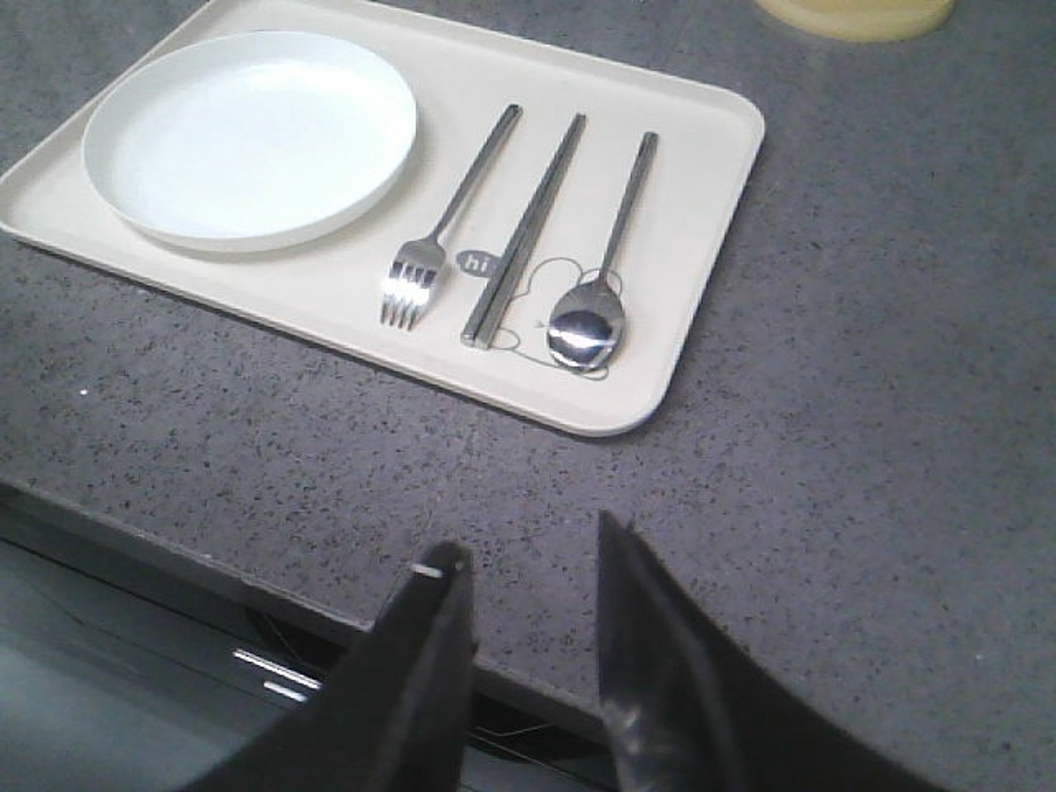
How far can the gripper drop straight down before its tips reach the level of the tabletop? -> I'd estimate 0.201 m.
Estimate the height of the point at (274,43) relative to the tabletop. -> Its height is 0.019 m.
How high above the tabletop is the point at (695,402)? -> Its height is 0.000 m.
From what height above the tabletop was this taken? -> It's 0.314 m up.
